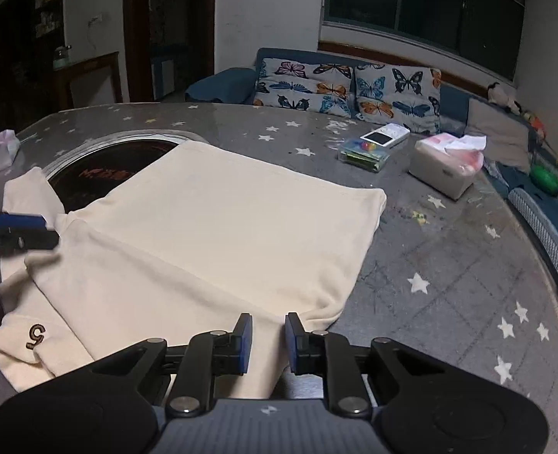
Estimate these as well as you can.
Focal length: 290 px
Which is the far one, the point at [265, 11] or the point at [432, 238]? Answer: The point at [265, 11].
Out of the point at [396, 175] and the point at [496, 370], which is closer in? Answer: The point at [496, 370].
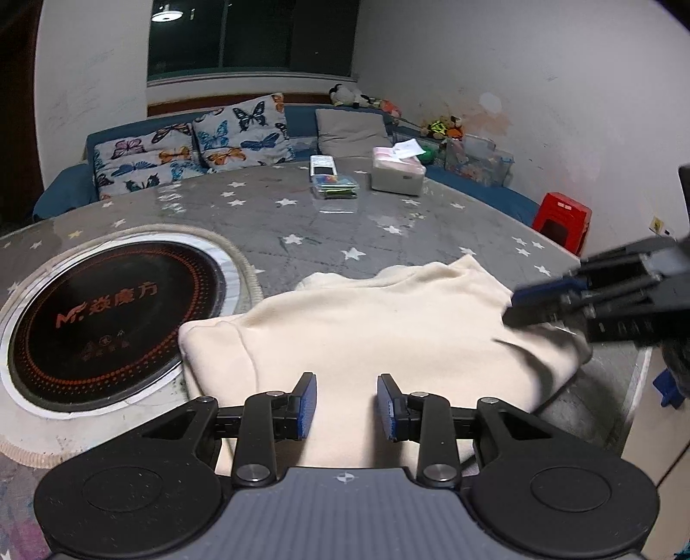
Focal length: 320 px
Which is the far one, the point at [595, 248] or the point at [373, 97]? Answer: The point at [373, 97].
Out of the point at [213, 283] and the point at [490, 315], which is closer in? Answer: The point at [490, 315].
